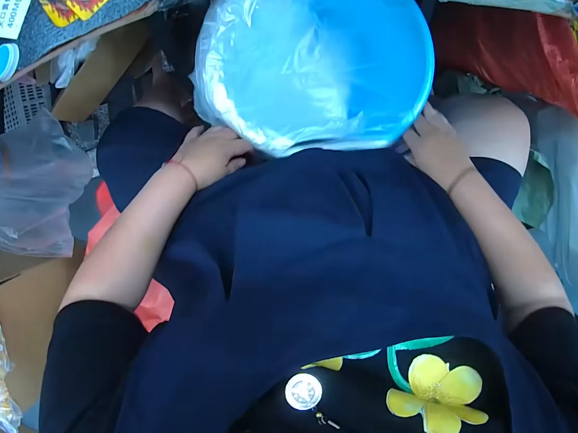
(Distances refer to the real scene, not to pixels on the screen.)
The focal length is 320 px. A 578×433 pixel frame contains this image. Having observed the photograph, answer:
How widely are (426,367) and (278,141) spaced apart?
387 millimetres

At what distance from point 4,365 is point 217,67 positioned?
0.964m

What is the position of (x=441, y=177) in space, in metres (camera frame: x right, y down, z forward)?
(0.213, -0.053, 0.406)

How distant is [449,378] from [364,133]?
0.376 meters

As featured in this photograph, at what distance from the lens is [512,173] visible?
462 mm

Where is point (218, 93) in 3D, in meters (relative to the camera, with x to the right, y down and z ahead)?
(-0.107, -0.194, 0.466)

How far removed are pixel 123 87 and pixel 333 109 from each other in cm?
68.6

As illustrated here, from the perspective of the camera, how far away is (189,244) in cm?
38.2

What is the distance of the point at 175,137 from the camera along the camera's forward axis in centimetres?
49.2

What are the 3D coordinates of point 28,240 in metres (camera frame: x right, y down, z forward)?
(-0.618, 0.057, 0.579)

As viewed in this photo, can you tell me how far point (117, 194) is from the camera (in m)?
0.481

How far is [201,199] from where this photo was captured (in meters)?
0.434

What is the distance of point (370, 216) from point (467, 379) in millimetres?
182

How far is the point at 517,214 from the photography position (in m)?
0.774

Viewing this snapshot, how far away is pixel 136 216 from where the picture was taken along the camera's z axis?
1.211 feet

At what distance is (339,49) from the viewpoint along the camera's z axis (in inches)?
24.33

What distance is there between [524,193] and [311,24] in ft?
2.428

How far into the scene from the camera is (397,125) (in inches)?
18.47
